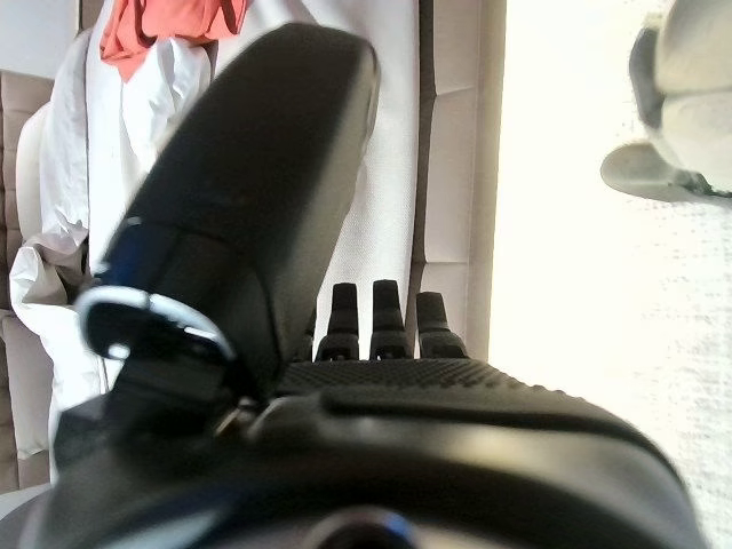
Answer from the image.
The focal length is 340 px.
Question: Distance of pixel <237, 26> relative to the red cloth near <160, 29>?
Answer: About 3.9 in, straight-line.

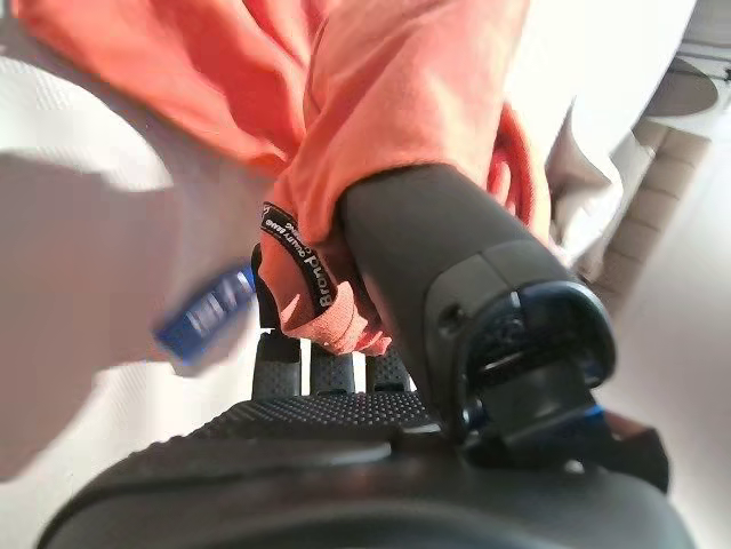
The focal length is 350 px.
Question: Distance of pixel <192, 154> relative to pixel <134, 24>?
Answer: About 2.7 in, straight-line.

